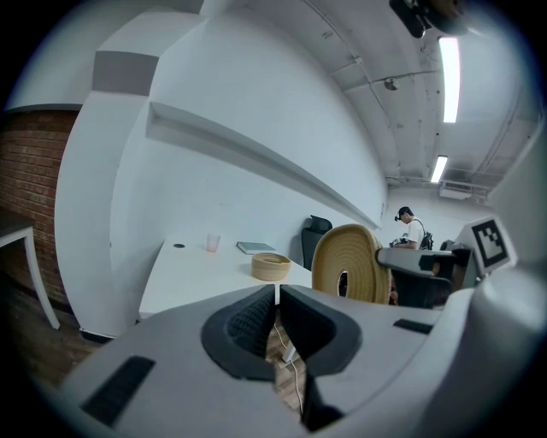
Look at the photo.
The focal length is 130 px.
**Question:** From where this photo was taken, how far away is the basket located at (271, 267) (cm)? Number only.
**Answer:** 54.4

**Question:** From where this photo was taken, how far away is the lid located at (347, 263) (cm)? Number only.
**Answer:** 19.3

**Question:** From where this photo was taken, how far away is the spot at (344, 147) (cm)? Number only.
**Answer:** 148.3

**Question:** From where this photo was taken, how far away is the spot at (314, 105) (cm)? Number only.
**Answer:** 104.1

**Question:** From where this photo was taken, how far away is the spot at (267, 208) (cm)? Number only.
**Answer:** 107.5

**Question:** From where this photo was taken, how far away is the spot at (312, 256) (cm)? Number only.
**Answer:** 125.3

